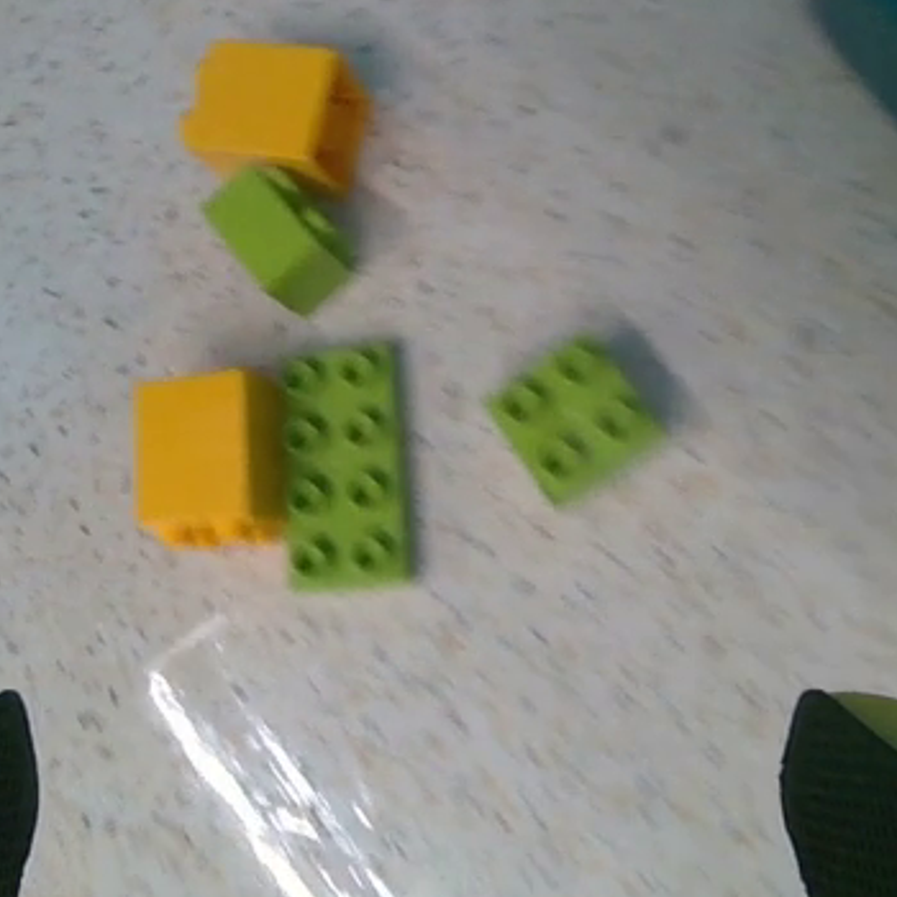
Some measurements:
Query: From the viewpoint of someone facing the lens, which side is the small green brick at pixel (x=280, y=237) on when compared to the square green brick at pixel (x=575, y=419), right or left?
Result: Right.
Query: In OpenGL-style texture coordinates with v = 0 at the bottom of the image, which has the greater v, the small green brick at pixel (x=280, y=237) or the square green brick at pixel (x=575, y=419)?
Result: The small green brick.
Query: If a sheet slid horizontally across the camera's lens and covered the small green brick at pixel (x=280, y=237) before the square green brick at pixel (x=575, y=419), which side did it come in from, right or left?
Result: Left.
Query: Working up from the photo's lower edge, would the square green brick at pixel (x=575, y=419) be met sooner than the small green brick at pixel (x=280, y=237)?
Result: Yes.
